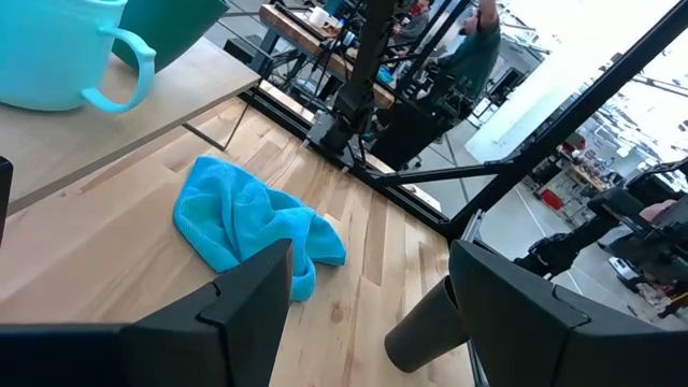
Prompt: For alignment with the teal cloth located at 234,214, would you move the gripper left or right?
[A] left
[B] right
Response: [A]

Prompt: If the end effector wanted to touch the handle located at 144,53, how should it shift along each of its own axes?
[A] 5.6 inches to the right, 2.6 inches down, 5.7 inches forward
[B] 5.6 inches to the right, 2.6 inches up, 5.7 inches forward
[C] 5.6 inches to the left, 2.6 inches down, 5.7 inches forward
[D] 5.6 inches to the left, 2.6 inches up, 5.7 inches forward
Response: [D]

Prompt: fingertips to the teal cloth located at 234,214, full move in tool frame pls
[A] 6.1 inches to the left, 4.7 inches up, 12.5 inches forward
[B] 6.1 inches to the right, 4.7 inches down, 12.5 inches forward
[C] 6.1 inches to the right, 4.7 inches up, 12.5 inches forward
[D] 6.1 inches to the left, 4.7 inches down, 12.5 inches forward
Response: [D]

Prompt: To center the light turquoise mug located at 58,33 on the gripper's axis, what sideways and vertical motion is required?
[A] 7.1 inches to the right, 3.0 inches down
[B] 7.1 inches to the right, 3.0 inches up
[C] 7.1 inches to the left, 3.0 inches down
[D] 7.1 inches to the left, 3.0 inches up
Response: [D]

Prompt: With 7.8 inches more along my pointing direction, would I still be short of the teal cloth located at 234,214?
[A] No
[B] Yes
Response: [B]

